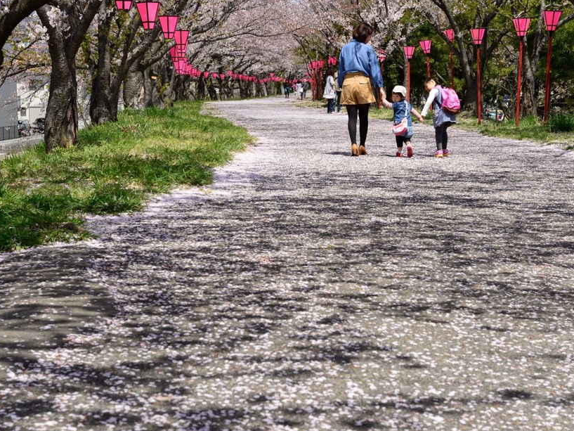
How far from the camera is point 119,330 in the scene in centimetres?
394

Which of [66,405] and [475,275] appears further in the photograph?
[475,275]

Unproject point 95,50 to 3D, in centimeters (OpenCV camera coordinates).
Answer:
(-597, -514, 2610)

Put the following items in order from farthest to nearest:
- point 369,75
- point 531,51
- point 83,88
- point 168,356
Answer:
1. point 83,88
2. point 531,51
3. point 369,75
4. point 168,356

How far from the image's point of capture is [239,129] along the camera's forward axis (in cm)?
1948

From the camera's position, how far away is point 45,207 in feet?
23.8

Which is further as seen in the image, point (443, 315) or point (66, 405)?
point (443, 315)

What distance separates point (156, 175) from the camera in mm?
9647

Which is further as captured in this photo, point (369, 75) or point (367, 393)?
point (369, 75)

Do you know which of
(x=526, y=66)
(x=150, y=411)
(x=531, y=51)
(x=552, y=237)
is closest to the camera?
(x=150, y=411)

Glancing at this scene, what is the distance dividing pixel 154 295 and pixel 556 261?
106 inches

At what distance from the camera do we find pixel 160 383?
3.30 metres

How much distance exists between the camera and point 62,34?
14191 mm

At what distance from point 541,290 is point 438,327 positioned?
3.43 ft

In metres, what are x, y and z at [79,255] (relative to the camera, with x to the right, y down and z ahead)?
(-1.37, 0.26, 5.53)

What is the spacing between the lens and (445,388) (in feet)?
10.8

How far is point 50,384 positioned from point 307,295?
5.83ft

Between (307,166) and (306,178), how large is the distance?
1.40m

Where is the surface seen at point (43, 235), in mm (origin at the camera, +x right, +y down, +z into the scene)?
(-1774, 148, 6106)

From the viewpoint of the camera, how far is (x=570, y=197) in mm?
8453

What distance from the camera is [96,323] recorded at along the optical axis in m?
4.01

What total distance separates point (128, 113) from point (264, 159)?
40.9 feet

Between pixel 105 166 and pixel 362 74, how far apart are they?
428 centimetres
